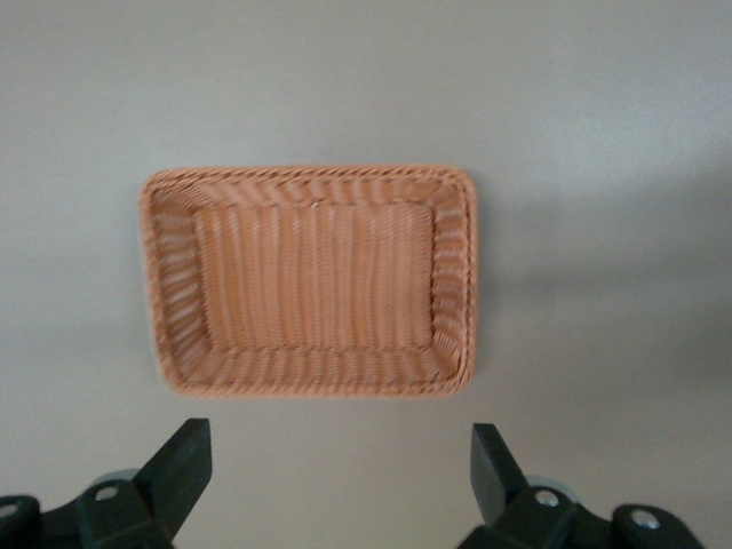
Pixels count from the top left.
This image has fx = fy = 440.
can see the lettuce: No
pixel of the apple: No apple in this image
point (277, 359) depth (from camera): 0.52 meters
